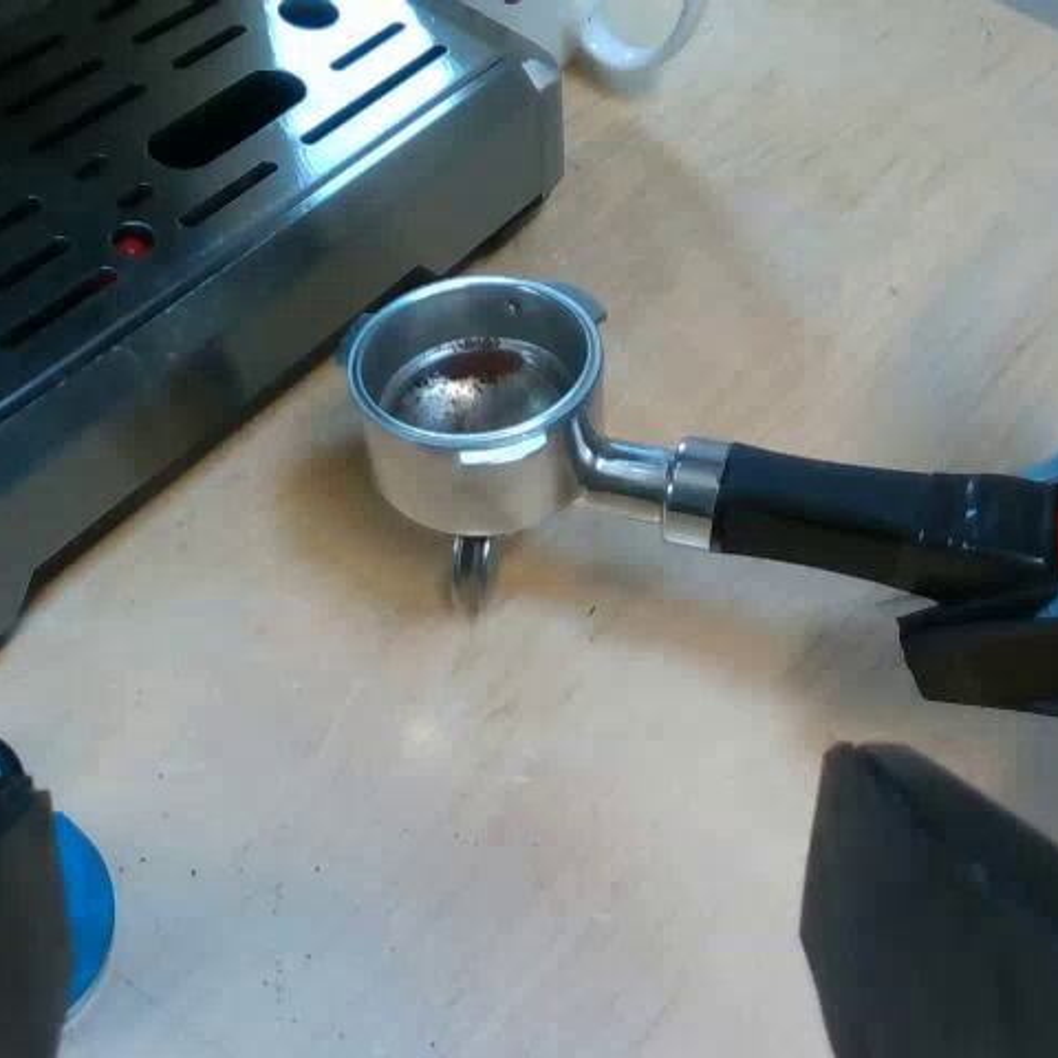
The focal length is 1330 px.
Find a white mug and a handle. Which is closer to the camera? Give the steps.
White mug: pixel (589, 38), depth ≈ 48.9 cm
Handle: pixel (946, 538), depth ≈ 27.8 cm
Compare the depths: 27.8 < 48.9
Closer: handle
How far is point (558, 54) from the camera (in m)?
0.495
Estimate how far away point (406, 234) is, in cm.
38.1
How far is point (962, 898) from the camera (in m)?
0.091
